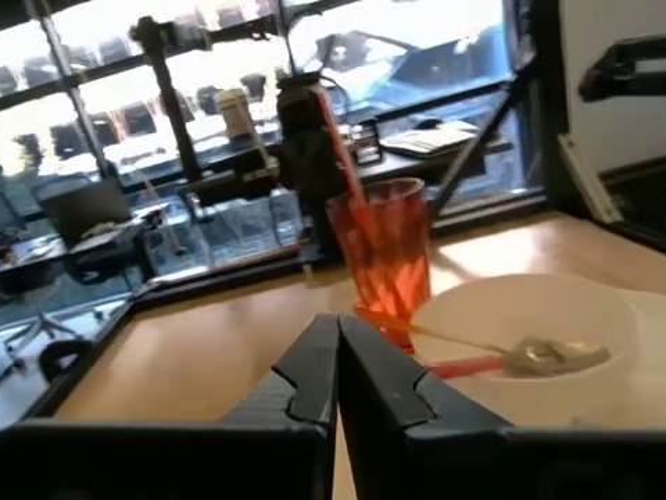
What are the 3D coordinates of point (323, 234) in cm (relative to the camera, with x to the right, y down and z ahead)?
(-1.7, -2.6, 74.2)

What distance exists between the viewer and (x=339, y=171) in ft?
1.833

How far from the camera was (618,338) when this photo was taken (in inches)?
13.31

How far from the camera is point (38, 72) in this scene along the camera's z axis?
122.26 inches

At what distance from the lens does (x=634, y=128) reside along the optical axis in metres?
0.795

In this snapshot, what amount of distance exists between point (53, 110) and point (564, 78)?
11.729ft

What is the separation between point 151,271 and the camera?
2.252 metres

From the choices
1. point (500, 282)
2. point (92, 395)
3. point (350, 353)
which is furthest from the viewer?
point (92, 395)

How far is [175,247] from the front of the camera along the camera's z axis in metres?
3.050

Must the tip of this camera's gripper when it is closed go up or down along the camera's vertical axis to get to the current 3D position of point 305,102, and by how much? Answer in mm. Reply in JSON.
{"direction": "up", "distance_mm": 202}

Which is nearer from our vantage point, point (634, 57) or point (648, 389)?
point (648, 389)

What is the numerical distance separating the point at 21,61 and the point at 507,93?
3.668 m

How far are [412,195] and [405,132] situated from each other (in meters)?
1.078

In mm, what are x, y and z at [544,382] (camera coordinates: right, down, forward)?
(126, 80, 279)

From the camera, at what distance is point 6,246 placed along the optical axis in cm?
245.9

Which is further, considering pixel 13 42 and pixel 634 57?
pixel 13 42

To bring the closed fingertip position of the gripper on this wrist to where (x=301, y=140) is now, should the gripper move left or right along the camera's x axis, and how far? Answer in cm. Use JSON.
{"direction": "left", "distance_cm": 4.1}

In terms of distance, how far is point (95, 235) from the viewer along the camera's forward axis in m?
2.090

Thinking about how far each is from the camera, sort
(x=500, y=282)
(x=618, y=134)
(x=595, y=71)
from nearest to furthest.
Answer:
(x=500, y=282) → (x=618, y=134) → (x=595, y=71)

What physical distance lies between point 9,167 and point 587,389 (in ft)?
13.289

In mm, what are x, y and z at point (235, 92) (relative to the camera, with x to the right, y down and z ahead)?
(-310, -496, 1393)

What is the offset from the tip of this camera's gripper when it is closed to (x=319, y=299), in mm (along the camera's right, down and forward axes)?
(-21, 49, 524)

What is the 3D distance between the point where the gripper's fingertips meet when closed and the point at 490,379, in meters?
0.214

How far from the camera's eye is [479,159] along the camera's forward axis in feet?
2.352

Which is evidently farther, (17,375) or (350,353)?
(17,375)

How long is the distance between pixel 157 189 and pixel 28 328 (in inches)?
55.73

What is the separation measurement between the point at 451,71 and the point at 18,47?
3.147m
